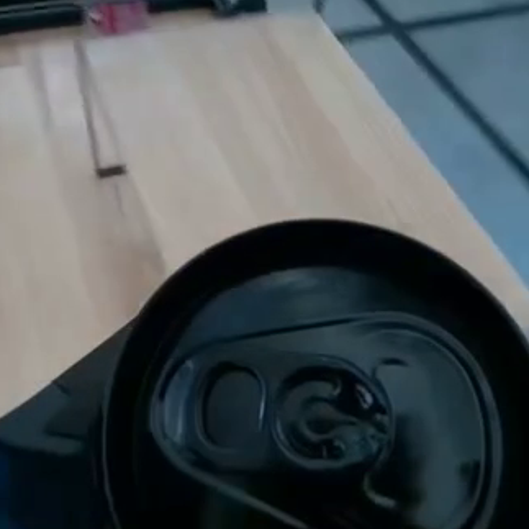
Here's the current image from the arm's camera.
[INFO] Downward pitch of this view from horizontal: 57 deg
